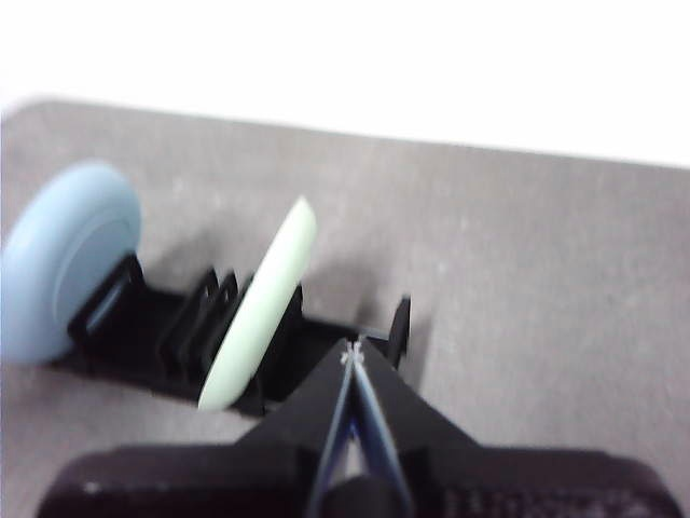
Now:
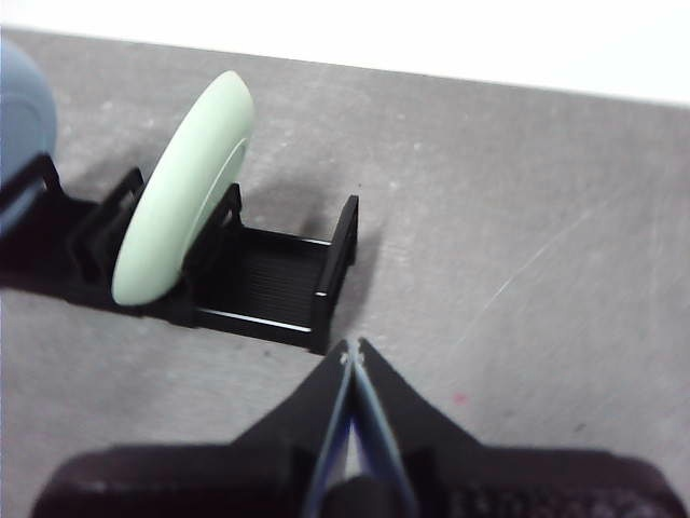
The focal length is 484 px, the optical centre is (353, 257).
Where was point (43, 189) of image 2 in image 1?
[128, 282]
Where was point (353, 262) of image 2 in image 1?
[405, 353]
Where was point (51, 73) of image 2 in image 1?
[126, 153]
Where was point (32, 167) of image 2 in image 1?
[121, 268]
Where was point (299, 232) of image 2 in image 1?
[354, 319]
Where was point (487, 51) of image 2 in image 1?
[532, 123]
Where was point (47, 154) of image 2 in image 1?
[133, 252]
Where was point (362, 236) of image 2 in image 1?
[413, 325]
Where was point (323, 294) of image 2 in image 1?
hidden
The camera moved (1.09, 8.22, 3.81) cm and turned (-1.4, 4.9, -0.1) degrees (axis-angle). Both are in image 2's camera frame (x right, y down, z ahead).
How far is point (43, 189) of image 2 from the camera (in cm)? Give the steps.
Same point in image 1: (128, 282)
Lens distortion: small
Without the rotation = (128, 282) rotated by (1.4, -4.9, 0.1) degrees = (76, 271)
Disparity in y = 271 - 189 = 82 px
Pixels from centre = 271 - 257 = 14 px
Depth = (focal length * move down - pixels from centre * move ahead) / disparity = (484 * 8.22 - 14 * 3.81) / 82 = (3978.48 - 53.34) / 82 = 3925.14 / 82 = 47.9 cm
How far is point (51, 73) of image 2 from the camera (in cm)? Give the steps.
Same point in image 1: (126, 153)
Lens distortion: small
Without the rotation = (126, 153) rotated by (1.4, -4.9, 0.1) degrees = (72, 135)
Disparity in y = 135 - 73 = 62 px
Pixels from centre = 135 - 257 = -122 px
Depth = (focal length * move down - pixels from centre * move ahead) / disparity = (484 * 8.22 - (-122) * 3.81) / 62 = (3978.48 - (-464.82)) / 62 = 4443.3 / 62 = 71.7 cm
